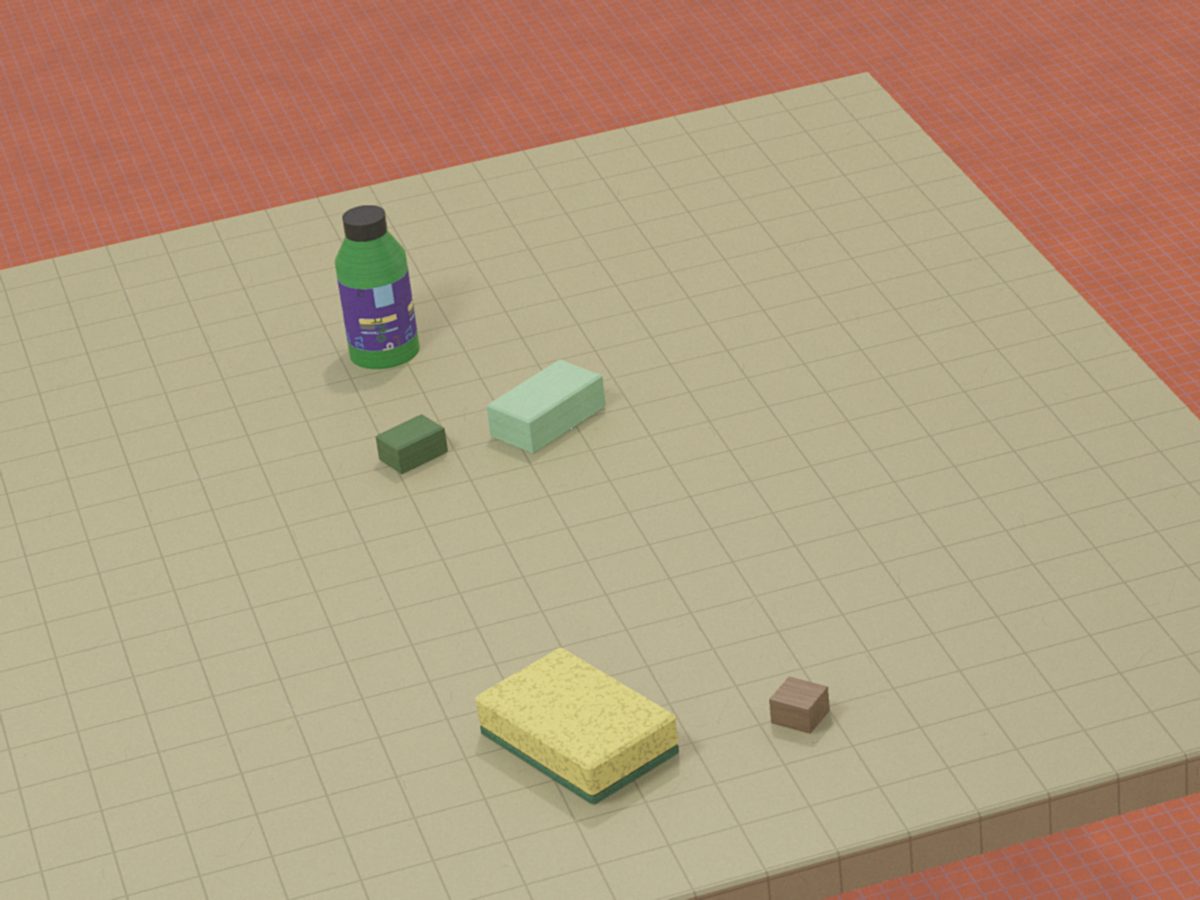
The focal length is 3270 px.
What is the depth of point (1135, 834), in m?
2.817
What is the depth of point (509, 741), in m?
1.876
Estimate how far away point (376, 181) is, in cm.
402.8
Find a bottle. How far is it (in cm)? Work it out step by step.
Position in the image: (375, 292)
Opposite edges: (362, 205), (387, 368)
Span in pixels = sqrt((387 - 362)^2 + (368 - 205)^2) = 165 px
Physical span: about 11.6 cm
Distance = focal length * physical span / span in pixels = 3270 * 11.6 / 165 = 229.9 cm
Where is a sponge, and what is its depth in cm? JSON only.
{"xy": [577, 725], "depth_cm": 185.3}
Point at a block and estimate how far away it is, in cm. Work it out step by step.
Position in the image: (411, 443)
Opposite edges: (379, 459), (444, 428)
Span in pixels = sqrt((444 - 379)^2 + (459 - 428)^2) = 72 px
Physical span: about 4.8 cm
Distance = focal length * physical span / span in pixels = 3270 * 4.8 / 72 = 218.0 cm
